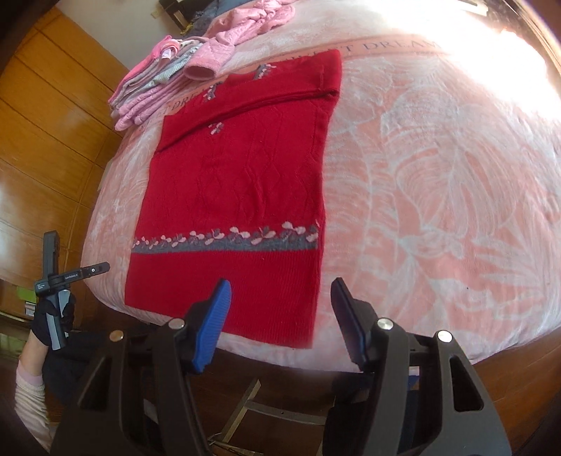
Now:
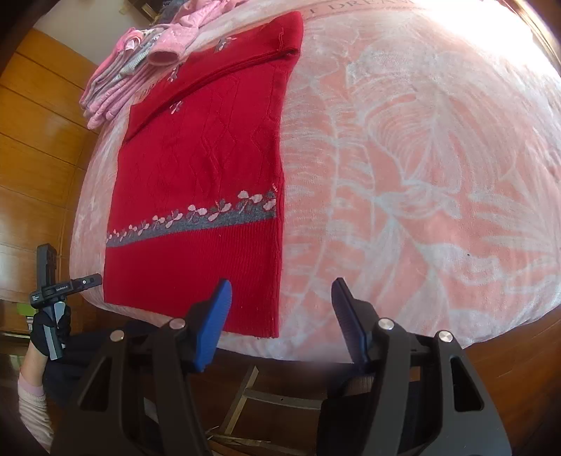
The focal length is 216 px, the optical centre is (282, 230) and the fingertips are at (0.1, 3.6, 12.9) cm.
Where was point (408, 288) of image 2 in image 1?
[419, 312]
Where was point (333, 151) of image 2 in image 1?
[367, 196]
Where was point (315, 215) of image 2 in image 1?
[349, 250]
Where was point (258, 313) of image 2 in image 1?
[296, 328]
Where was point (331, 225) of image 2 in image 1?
[362, 259]
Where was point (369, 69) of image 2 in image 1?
[401, 121]
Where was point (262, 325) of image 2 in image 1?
[299, 337]
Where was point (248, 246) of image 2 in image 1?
[290, 271]
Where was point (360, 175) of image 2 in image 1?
[388, 219]
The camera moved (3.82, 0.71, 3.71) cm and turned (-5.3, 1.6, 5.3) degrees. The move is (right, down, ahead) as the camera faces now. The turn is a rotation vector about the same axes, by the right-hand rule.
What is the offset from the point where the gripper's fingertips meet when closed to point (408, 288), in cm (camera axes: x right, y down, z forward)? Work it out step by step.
Same point in image 1: (419, 312)
Lens distortion: too large to triangulate
Estimated depth ≈ 14.0 cm
Right of the camera ≈ 9.7 cm
Down from the camera ≈ 4.5 cm
Offset = (right, down, depth) − fingertips = (9.7, 4.5, 14.0) − (0.1, 3.6, 12.9) = (9.6, 0.9, 1.1) cm
Between the fingers? no
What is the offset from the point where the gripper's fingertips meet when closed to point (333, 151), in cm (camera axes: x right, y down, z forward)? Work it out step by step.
Same point in image 1: (367, 196)
Lens distortion: too large to triangulate
Estimated depth ≈ 19.3 cm
Right of the camera ≈ 4.9 cm
Down from the camera ≈ -7.6 cm
Offset = (right, down, depth) − fingertips = (4.9, -7.6, 19.3) − (0.1, 3.6, 12.9) = (4.8, -11.2, 6.4) cm
Between the fingers? no
